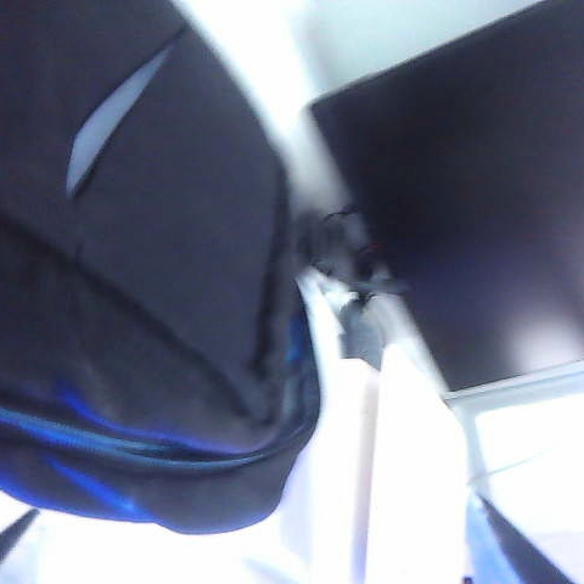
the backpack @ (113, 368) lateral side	Left
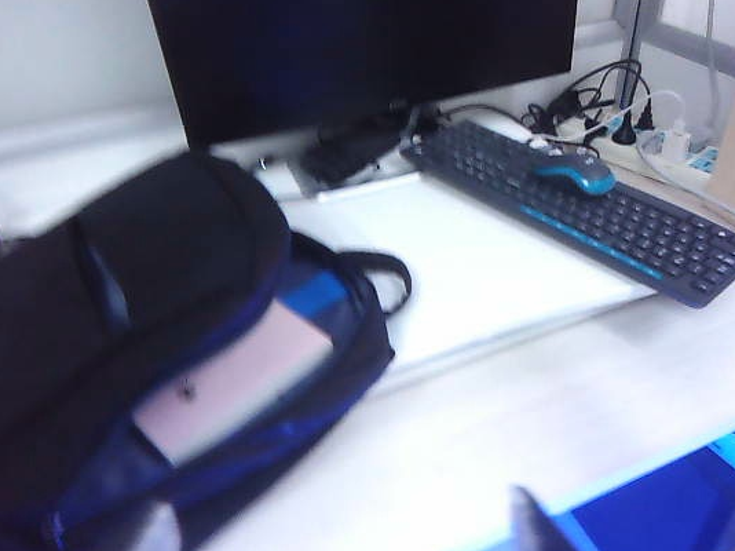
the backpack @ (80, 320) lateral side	Left
